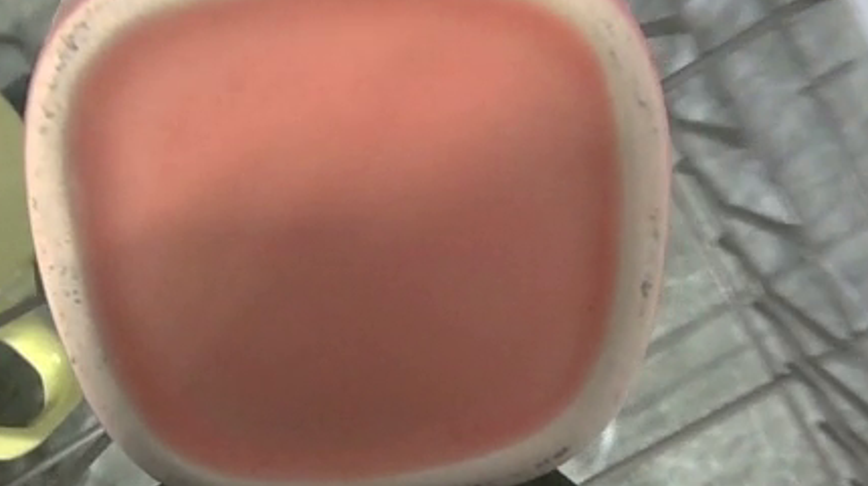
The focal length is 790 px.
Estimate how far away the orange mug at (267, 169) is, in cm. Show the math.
True span ≈ 5.8 cm
Edges: (28, 191), (667, 133)
Span in the image = √((667 − 28)² + (191 − 133)²) = 642 px
Depth = focal length × true span / span in the image = 790 × 5.8 / 642 = 7.1 cm
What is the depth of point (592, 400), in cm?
7.8
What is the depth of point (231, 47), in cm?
6.8
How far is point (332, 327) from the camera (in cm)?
7.5
